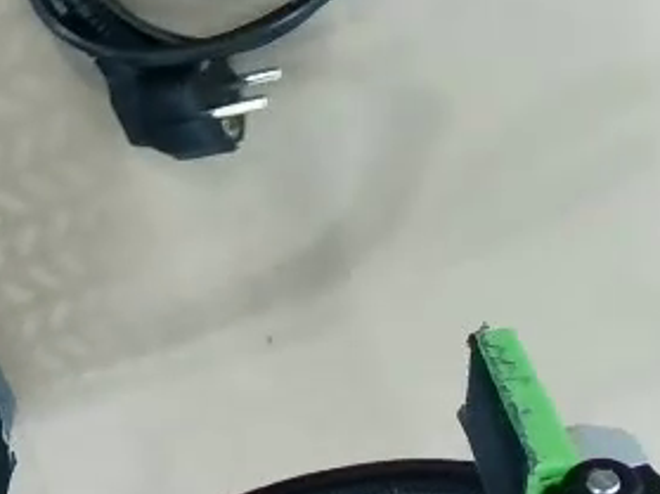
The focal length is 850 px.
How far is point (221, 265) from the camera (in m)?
0.32
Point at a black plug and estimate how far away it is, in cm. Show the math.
Location: (183, 112)
Endpoints: (114, 109), (259, 109)
Size in the image = 259 - 114 = 145 px
Actual size: about 4.8 cm
Distance from the camera = focal length * actual size / size in the image = 850 * 4.8 / 145 = 28.1 cm
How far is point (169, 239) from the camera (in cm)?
31.5
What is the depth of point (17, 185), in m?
0.30
